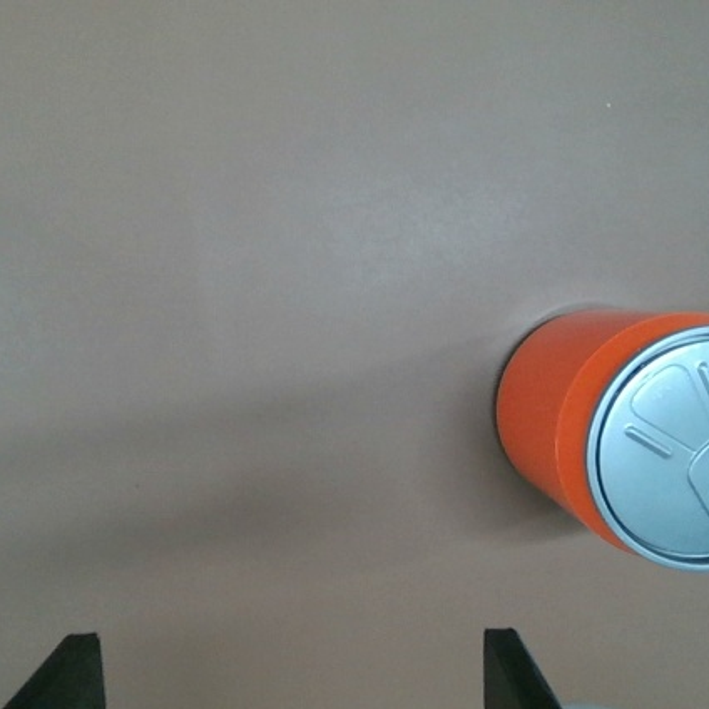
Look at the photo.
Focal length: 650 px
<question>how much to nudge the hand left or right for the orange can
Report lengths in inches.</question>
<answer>9.3 inches to the right</answer>
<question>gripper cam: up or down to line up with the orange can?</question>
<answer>up</answer>
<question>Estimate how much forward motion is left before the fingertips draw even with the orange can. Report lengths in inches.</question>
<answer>around 10.1 inches</answer>
